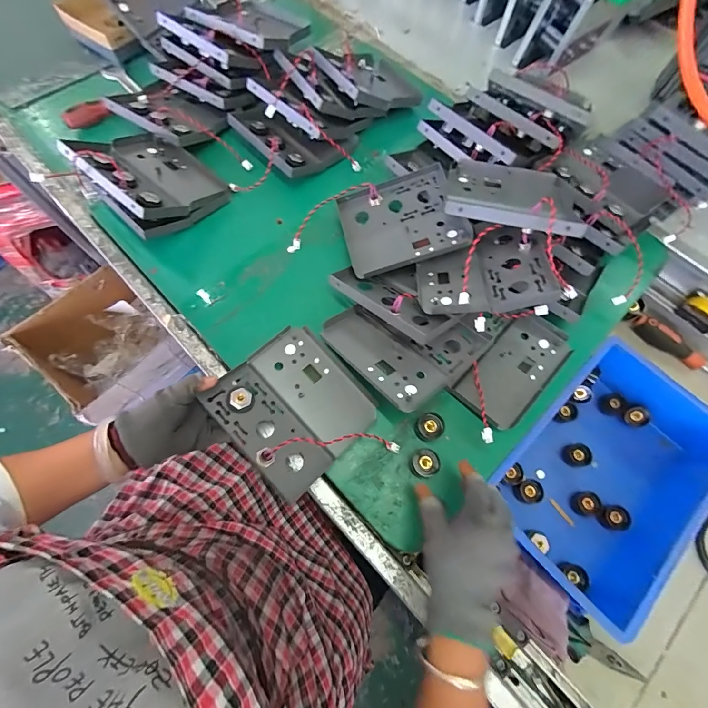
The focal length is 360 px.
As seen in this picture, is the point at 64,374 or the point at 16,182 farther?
the point at 64,374

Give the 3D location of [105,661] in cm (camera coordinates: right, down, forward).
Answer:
(-15.8, 19.5, 22.6)

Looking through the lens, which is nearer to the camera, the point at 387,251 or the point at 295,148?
the point at 387,251

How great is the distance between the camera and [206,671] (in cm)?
23.1

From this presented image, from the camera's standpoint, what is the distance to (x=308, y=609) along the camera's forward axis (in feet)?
1.47

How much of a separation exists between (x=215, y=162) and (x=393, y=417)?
1.590ft

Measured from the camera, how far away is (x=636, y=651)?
41.8cm

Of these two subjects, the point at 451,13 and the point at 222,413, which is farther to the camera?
the point at 451,13

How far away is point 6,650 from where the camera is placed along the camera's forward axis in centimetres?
20.0

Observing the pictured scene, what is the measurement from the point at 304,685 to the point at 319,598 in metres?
0.13

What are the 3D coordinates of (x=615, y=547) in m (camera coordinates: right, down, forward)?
(0.326, 0.241, 0.444)

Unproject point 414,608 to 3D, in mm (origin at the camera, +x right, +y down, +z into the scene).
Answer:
(63, 265, 370)

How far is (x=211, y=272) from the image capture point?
50.3 cm

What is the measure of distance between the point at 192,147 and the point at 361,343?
1.385ft

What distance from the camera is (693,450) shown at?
1.534ft

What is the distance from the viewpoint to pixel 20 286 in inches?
51.36

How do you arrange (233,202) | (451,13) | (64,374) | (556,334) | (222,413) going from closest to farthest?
1. (222,413)
2. (556,334)
3. (233,202)
4. (451,13)
5. (64,374)

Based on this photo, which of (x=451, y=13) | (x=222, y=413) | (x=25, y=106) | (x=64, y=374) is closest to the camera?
(x=222, y=413)

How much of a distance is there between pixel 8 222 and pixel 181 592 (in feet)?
3.77

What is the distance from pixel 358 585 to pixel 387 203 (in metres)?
0.60

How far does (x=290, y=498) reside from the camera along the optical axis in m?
0.37

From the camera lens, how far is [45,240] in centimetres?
127.3
